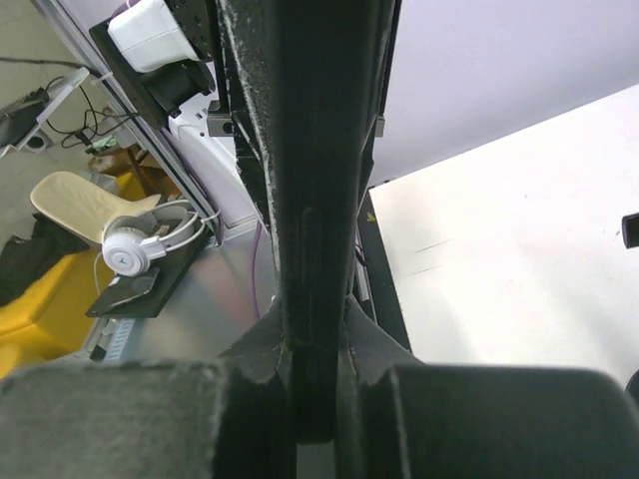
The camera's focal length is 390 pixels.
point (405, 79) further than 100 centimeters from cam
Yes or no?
No.
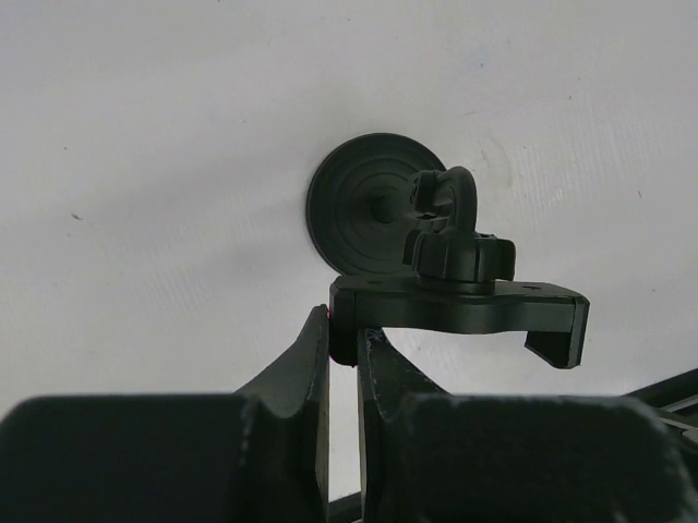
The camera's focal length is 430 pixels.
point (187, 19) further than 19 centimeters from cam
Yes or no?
Yes.
